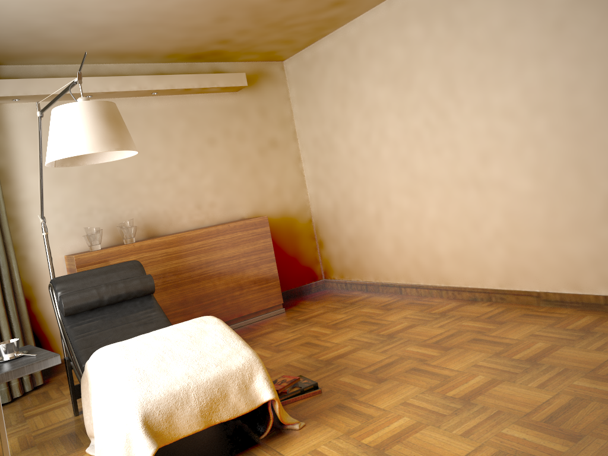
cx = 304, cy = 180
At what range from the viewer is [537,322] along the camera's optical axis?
126 inches

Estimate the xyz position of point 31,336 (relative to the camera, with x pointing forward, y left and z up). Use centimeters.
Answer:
(382, 199, -114)

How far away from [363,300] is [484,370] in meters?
2.08

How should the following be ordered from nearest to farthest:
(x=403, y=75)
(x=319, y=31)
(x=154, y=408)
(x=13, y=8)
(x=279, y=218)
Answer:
(x=154, y=408), (x=13, y=8), (x=403, y=75), (x=319, y=31), (x=279, y=218)

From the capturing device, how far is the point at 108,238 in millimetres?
4445

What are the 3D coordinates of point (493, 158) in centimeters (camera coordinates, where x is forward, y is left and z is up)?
(369, -133, 15)

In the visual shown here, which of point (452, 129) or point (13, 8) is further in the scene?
point (452, 129)

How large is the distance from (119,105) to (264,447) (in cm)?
333

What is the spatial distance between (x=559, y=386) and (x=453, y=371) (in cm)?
53

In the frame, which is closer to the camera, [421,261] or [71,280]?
[71,280]

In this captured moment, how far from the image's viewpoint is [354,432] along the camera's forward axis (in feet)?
7.33

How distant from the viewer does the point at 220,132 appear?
16.9ft

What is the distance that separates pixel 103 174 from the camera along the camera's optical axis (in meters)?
4.49

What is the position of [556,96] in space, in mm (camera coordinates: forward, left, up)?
(3258, -1566, 524)

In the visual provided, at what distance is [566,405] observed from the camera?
213 centimetres

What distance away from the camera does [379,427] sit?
224cm

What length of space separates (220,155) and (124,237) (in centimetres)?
130

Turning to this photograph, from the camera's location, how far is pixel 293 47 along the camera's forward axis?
517cm

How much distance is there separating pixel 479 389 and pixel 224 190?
3214 millimetres

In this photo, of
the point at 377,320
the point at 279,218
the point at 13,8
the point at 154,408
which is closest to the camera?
the point at 154,408

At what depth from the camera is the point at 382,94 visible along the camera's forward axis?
450 cm

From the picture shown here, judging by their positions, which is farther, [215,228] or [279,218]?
[279,218]

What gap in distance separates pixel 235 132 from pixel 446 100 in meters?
2.18
